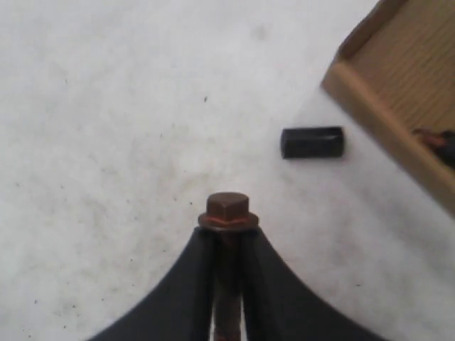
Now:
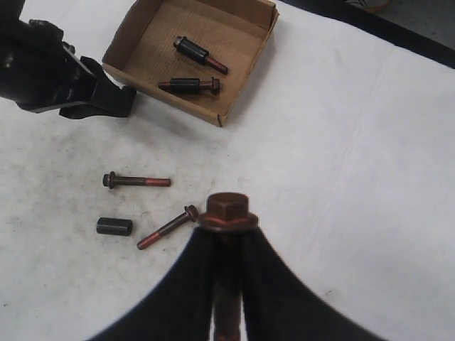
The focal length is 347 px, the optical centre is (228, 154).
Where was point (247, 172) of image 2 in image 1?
out of view
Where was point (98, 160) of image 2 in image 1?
hidden
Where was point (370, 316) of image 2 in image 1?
out of view
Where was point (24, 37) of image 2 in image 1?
moved
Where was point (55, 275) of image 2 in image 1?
out of view
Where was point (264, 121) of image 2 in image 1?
out of view
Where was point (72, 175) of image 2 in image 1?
hidden
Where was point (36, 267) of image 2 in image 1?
out of view
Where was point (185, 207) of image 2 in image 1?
out of view
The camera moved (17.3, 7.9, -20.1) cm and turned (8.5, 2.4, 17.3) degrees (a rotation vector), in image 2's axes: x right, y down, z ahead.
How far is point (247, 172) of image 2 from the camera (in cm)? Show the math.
Same point in image 1: out of view, so can't triangulate
Estimated depth ≈ 40.5 cm
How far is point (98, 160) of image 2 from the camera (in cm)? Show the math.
Same point in image 1: hidden, so can't triangulate
Estimated depth ≈ 41.7 cm
